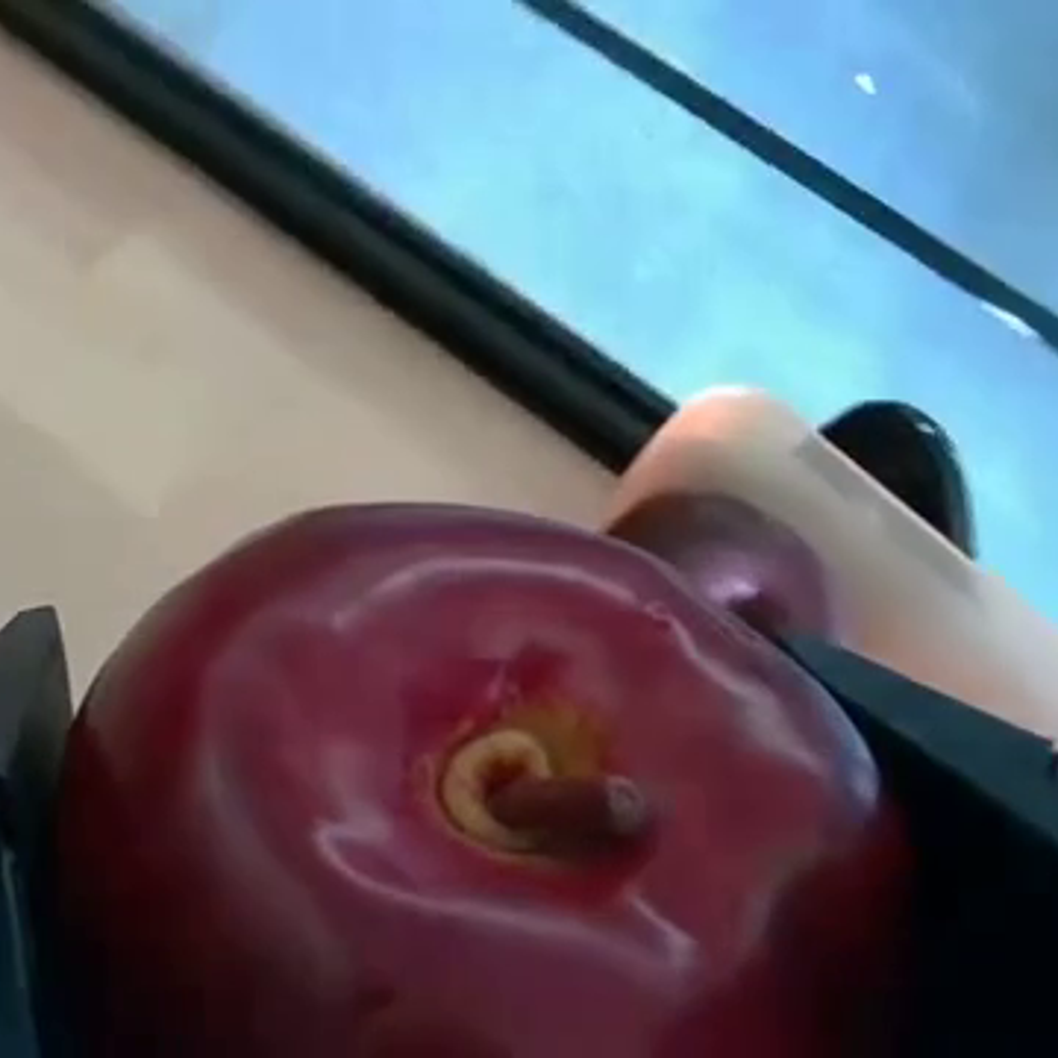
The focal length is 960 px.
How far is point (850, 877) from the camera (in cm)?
7.0
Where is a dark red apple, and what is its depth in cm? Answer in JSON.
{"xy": [736, 553], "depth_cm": 21.0}
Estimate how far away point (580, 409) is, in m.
0.296
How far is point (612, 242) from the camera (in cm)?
146.1
